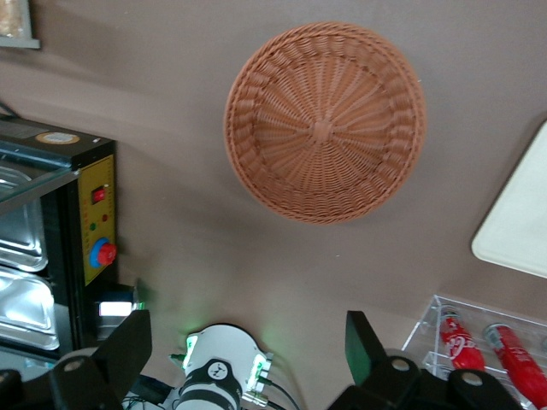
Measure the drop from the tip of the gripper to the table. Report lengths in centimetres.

42.8

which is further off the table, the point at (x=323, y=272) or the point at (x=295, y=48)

point at (x=295, y=48)

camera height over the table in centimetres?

55.2

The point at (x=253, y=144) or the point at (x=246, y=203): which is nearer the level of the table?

point at (x=246, y=203)

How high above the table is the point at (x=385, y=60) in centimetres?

4.6

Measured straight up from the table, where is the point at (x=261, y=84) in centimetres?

2.4

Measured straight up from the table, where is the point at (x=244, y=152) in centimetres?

3.9

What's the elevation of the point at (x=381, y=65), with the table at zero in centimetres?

3.5

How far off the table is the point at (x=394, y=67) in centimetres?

4.9

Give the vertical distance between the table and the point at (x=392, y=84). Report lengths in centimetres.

3.1

